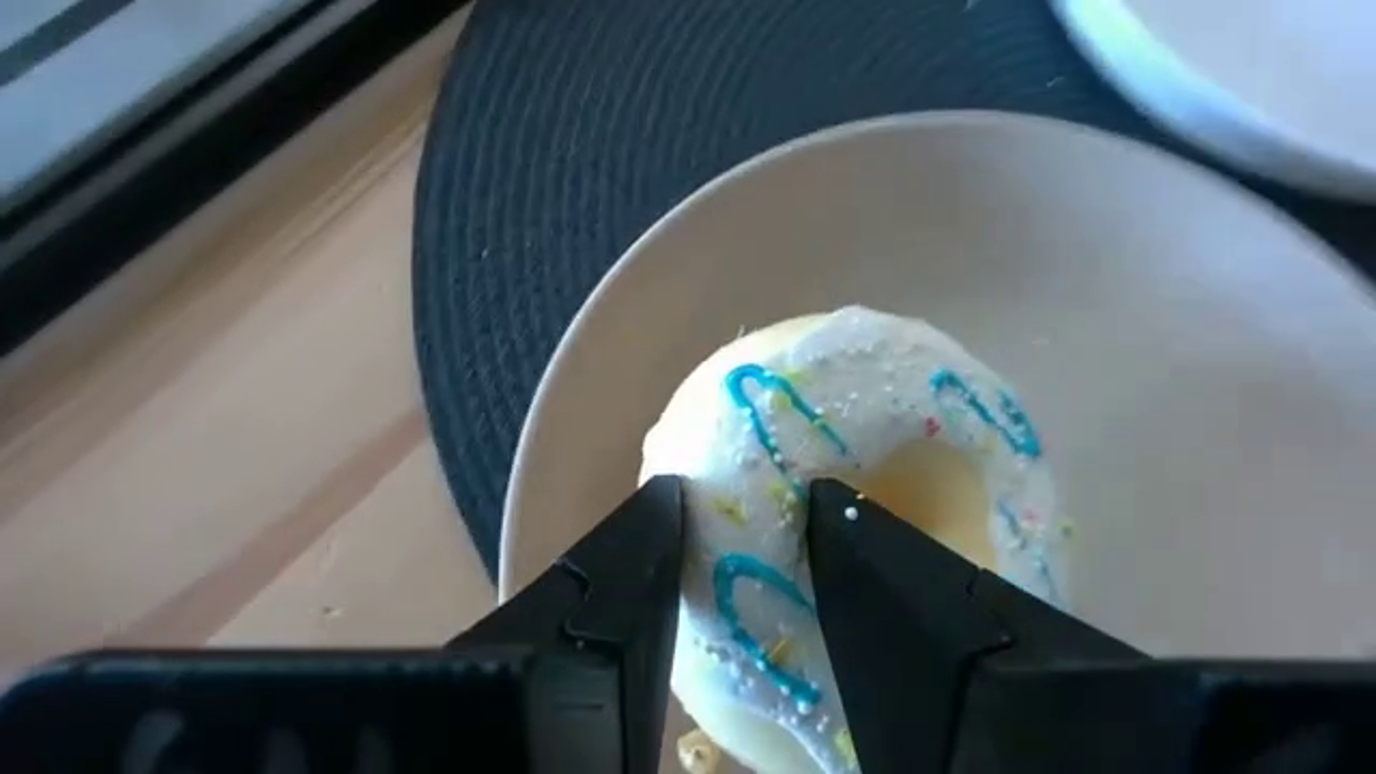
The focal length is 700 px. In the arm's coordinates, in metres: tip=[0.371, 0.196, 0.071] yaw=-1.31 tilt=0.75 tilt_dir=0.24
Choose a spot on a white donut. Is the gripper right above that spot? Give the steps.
White donut: at (882, 431)
Spot straight below the gripper: (757, 515)
Gap right in the image ≈ 0.019 m
Gap up in the image ≈ 0.012 m
Image right, in the arm's axes = (cos(yaw), sin(yaw)) = (cos(-1.31), sin(-1.31)) = (0.258, -0.966)
Image up, in the arm's axes = (-sin(yaw), cos(yaw)) = (0.966, 0.258)
Move = gap right * image right + gap up * image up = 0.019 * (0.258, -0.966) + 0.012 * (0.966, 0.258) = (0.016, -0.015) m
Goal = tip + move = (0.371, 0.196) + (0.016, -0.015) = (0.387, 0.181) m
Distance to move = sqrt(0.016^2 + (-0.015)^2) = 0.022 m
Lined up (within 0.02 m)? 0.022 >= 0.02, so no
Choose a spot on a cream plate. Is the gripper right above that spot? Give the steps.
Cream plate: at (1205, 450)
Spot straight below the gripper: (757, 515)
Gap right in the image ≈ 0.112 m
Gap up in the image ≈ 0.026 m
Image right, in the arm's axes = (cos(yaw), sin(yaw)) = (cos(-1.31), sin(-1.31)) = (0.258, -0.966)
Image up, in the arm's axes = (-sin(yaw), cos(yaw)) = (0.966, 0.258)
Move = gap right * image right + gap up * image up = 0.112 * (0.258, -0.966) + 0.026 * (0.966, 0.258) = (0.054, -0.101) m
Goal = tip + move = (0.371, 0.196) + (0.054, -0.101) = (0.425, 0.095) m
Distance to move = sqrt(0.054^2 + (-0.101)^2) = 0.115 m
Lined up (within 0.02 m)? 0.115 >= 0.02, so no
